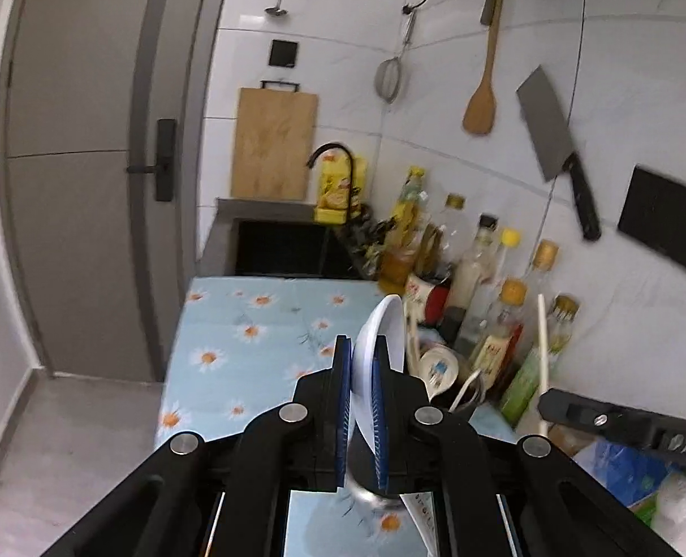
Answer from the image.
**What is the depth separation between point (582, 347) and point (295, 82), the farther of the two?
A. 46.9 inches
B. 23.4 inches**
B. 23.4 inches

**Estimate depth: point (578, 156).
A. 24.2 inches
B. 14.9 inches**
B. 14.9 inches

**How far is point (406, 203) away from point (578, 156)?
A. 4.2 inches
B. 14.3 inches
C. 7.8 inches**
B. 14.3 inches

**Camera-to-point (81, 388) range?
A. 190.3 inches
B. 50.1 inches
C. 97.7 inches**
B. 50.1 inches

**Who is nearer to the camera, point (340, 9) or point (406, 203)?
A. point (340, 9)
B. point (406, 203)**
B. point (406, 203)

